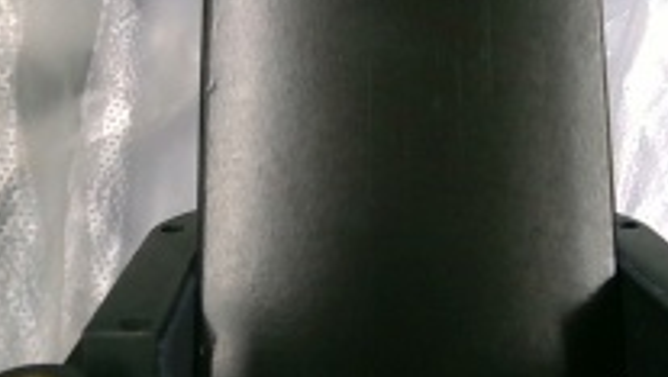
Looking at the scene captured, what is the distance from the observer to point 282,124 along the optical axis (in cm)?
8.5

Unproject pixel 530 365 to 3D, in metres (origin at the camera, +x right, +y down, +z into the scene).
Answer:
(0.023, 0.020, 0.080)

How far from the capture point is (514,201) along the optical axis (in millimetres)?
84

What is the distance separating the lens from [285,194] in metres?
0.084

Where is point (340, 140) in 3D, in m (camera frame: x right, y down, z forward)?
(0.001, -0.006, 0.085)

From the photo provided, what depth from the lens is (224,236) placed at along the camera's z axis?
0.274 feet

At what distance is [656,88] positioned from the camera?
15.4cm

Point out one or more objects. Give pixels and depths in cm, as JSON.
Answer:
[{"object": "long dark box", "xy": [401, 178], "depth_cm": 8.4}]

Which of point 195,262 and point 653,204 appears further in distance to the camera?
point 653,204

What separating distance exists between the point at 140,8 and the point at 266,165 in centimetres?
7.7

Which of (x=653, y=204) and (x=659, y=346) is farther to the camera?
(x=653, y=204)

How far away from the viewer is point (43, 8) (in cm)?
13.1

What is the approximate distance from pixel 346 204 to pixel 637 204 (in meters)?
0.091

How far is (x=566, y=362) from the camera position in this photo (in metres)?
0.080

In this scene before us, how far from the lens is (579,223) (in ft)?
0.274

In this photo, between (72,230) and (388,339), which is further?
(72,230)
